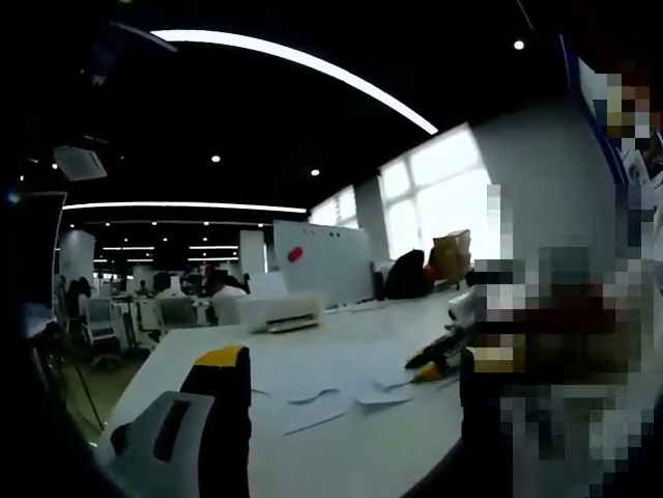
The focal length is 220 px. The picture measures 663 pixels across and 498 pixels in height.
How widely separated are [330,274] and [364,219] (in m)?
2.513

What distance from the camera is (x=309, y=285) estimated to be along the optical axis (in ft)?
4.777

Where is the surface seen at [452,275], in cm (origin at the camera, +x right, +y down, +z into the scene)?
(84.1, 20.2, 164.8)

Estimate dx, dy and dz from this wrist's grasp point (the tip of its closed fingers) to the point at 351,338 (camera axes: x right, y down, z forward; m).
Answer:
(0.010, 0.239, 0.556)

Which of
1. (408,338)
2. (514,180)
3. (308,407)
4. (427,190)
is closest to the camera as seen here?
(308,407)

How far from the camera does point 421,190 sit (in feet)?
9.915

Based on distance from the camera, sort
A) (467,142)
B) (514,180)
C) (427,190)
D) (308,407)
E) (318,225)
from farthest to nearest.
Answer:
(427,190) → (467,142) → (514,180) → (318,225) → (308,407)

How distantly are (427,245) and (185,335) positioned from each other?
9.519 feet

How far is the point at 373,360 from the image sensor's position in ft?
1.518

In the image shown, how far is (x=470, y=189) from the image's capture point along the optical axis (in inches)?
94.21

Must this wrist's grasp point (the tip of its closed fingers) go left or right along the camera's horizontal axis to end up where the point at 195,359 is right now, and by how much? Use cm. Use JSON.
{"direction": "left", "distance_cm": 43.6}

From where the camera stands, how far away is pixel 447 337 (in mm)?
376

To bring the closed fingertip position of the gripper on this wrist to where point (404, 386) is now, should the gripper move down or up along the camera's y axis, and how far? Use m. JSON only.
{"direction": "down", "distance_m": 0.181}

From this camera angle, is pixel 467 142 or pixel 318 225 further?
pixel 467 142

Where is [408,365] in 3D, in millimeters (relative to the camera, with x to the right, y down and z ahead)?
(119, 232, 387)

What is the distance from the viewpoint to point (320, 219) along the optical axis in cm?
516.8

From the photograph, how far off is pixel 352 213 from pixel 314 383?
399.5 cm

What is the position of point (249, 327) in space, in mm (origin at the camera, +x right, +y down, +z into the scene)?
(-443, 337, 849)

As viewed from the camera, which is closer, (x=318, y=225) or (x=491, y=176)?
(x=318, y=225)

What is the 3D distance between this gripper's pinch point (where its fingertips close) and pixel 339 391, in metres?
0.280

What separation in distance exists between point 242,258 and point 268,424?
634.8 cm

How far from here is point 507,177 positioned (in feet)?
6.505

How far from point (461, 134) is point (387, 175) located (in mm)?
1465

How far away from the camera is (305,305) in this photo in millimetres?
1026

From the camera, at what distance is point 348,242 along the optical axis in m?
1.795

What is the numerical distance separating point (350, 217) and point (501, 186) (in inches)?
112.19

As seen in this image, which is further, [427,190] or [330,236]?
[427,190]
